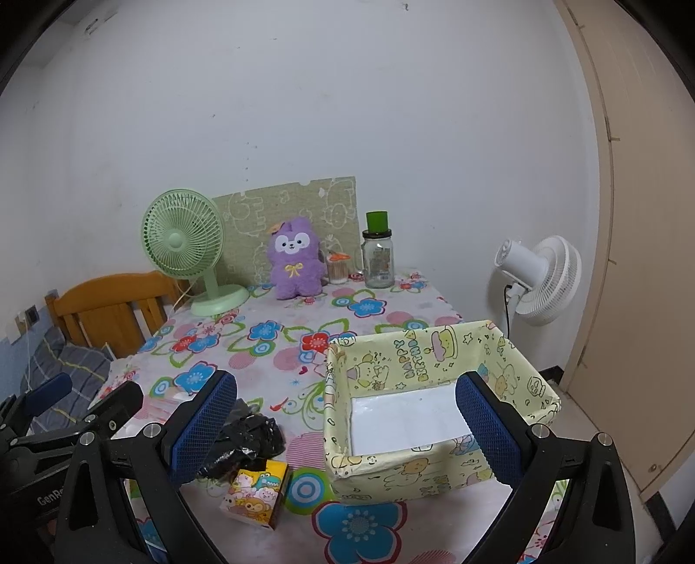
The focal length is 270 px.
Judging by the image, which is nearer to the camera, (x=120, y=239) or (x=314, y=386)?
(x=314, y=386)

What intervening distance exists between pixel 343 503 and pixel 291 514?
0.06 m

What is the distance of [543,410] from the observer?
0.507ft

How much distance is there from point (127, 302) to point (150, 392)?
25.02 inches

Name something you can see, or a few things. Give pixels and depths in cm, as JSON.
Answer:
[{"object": "paper box", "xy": [434, 352], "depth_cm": 29.6}]

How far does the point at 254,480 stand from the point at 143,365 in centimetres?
39.7

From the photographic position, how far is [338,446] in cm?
17.1

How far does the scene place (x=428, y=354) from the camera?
29.7cm

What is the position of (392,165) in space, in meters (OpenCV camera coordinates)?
(0.132, -0.373, 0.686)

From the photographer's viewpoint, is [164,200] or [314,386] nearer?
[314,386]

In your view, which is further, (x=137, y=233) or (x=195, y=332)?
(x=137, y=233)

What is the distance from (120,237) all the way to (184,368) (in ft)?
2.14

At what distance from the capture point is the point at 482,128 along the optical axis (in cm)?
63.8

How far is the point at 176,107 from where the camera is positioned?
54.5cm

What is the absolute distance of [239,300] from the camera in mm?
673

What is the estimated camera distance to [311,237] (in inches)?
27.02

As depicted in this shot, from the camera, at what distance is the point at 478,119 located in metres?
0.62

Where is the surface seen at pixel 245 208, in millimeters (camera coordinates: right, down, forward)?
(-289, -257, 706)
